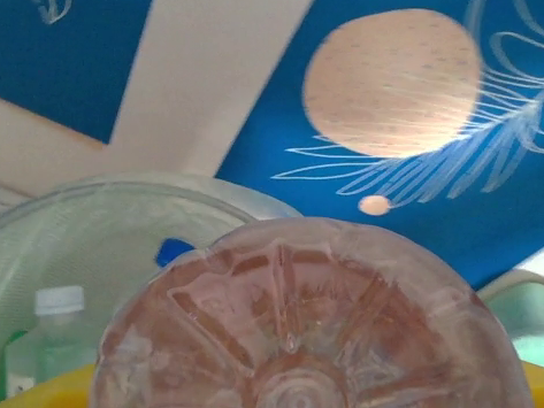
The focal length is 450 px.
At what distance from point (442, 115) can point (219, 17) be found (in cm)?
23.7

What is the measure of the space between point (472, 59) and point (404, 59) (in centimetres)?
6.2

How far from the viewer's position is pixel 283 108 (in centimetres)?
46.7

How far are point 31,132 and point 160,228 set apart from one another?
28.5 centimetres

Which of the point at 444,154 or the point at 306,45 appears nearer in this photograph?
the point at 306,45

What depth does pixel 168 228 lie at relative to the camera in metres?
0.351

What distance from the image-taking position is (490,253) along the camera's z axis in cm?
57.9

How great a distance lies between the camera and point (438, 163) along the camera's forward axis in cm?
49.0

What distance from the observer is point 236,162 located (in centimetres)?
52.8

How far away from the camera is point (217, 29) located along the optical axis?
417 millimetres

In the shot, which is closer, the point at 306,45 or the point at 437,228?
the point at 306,45

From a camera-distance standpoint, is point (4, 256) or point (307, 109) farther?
point (307, 109)

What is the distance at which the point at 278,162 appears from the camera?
0.519m

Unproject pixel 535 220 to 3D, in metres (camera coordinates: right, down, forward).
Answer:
(0.321, 0.020, 0.528)

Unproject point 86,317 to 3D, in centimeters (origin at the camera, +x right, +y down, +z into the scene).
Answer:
(-13.3, 8.2, 33.5)

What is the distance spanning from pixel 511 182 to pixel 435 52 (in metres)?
0.190

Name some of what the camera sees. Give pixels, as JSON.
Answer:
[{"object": "brownish bottle", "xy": [305, 382]}]

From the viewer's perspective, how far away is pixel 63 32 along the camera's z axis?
1.446ft
